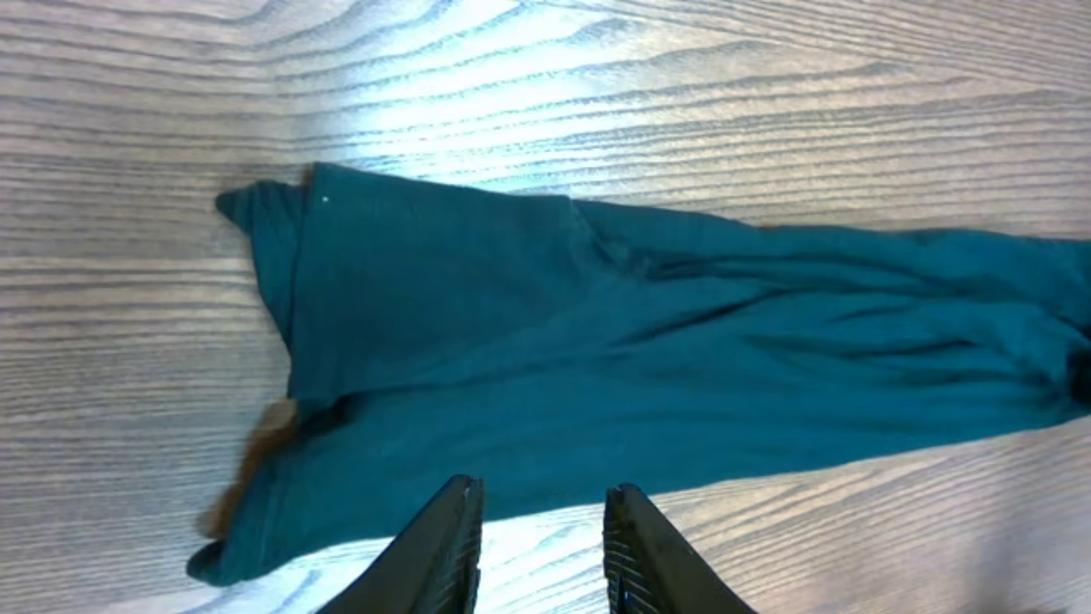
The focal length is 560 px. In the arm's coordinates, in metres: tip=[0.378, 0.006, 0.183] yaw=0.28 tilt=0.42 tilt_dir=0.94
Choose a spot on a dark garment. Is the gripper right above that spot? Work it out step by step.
Dark garment: at (558, 347)
Spot straight below the gripper: (417, 308)
Offset right in the picture ≈ 0.070 m
Offset up in the picture ≈ -0.024 m
Picture right, in the arm's axes = (cos(yaw), sin(yaw)) = (cos(0.28), sin(0.28)) = (0.961, 0.276)
Picture up, in the arm's axes = (-sin(yaw), cos(yaw)) = (-0.276, 0.961)
Move = offset right × picture right + offset up × picture up = 0.070 × (0.961, 0.276) + (-0.024) × (-0.276, 0.961) = (0.074, -0.004) m
Goal = tip + move = (0.378, 0.006) + (0.074, -0.004) = (0.452, 0.002) m
Length of the move = √(0.074² + (-0.004)²) = 0.074 m
Lined up (within 0.02 m)? 0.074 ≥ 0.02, so no
